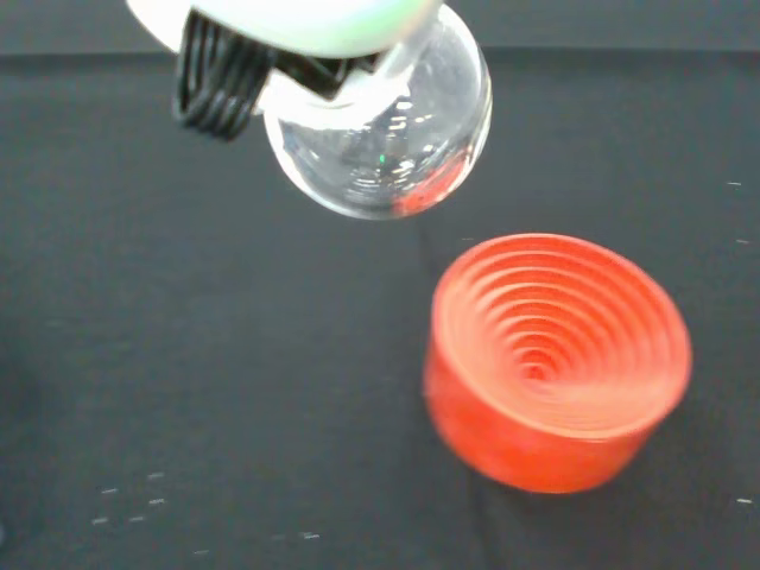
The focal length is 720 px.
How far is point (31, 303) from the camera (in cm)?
33.0
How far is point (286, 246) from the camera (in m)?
0.362
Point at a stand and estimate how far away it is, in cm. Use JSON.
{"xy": [557, 358], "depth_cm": 31.4}
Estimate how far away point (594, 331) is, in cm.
30.5
